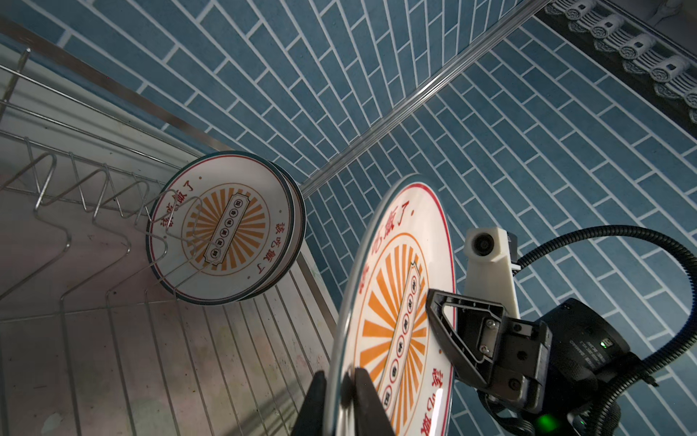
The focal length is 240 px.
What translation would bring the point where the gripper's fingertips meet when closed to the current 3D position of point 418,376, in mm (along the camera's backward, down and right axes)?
(-63, 32, 52)

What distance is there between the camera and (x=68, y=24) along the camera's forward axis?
31.6cm

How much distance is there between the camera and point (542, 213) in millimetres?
583

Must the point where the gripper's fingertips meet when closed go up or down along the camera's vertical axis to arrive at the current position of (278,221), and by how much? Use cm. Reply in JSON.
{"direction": "up", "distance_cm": 6.9}

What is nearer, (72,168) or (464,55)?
(72,168)

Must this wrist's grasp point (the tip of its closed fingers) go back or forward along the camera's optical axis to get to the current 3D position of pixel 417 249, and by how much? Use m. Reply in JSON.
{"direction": "forward", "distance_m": 0.062}

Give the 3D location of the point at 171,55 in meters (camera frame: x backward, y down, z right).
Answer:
(-0.389, -0.273, -0.267)

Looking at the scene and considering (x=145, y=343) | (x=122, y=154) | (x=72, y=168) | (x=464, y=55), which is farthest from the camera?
(x=464, y=55)

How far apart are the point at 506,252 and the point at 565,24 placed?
770 millimetres

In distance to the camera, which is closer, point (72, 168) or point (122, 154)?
point (72, 168)

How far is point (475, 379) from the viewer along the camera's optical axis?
17.5 centimetres

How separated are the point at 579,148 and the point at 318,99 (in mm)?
625

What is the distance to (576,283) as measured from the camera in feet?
1.78

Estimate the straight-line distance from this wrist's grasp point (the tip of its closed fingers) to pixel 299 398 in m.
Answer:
0.35

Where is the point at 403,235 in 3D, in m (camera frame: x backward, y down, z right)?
(-0.135, -0.001, 0.035)

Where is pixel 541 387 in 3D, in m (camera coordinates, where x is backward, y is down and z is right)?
(-0.172, 0.098, 0.143)

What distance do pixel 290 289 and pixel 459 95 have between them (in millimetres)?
682

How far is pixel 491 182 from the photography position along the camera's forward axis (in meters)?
0.63

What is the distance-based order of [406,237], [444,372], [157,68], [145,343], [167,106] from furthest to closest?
[167,106], [157,68], [145,343], [444,372], [406,237]

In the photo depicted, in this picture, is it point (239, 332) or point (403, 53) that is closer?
point (239, 332)

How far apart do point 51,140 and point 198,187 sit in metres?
0.16

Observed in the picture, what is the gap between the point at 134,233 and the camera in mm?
300

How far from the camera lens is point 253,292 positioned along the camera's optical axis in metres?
0.28

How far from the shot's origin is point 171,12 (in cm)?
35.1

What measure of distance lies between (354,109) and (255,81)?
0.28 meters

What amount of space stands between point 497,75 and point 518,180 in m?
0.28

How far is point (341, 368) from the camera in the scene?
0.07 metres
